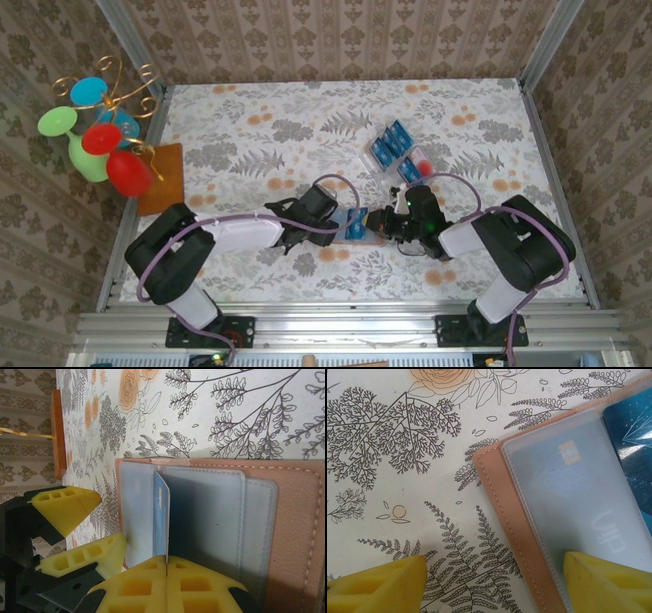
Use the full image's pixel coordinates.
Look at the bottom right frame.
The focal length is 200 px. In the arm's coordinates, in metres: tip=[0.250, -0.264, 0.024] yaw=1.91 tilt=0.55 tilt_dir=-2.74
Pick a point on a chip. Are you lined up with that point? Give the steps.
Chip: at (569, 453)
Where the gripper would land: (495, 558)
Offset right in the image ≈ 0.038 m
Offset up in the image ≈ 0.052 m
Image right, in the arm's axes = (cos(yaw), sin(yaw)) = (cos(1.91), sin(1.91)) = (-0.333, 0.943)
Image up, in the arm's axes = (-sin(yaw), cos(yaw)) = (-0.943, -0.333)
Move = offset right * image right + offset up * image up = 0.038 * (-0.333, 0.943) + 0.052 * (-0.943, -0.333) = (-0.062, 0.019) m
Target = tip + move = (0.250, -0.264) + (-0.062, 0.019) = (0.188, -0.245) m
Distance to move = sqrt((-0.062)^2 + 0.019^2) = 0.065 m
Lined up (within 0.02 m)? 0.065 >= 0.02, so no
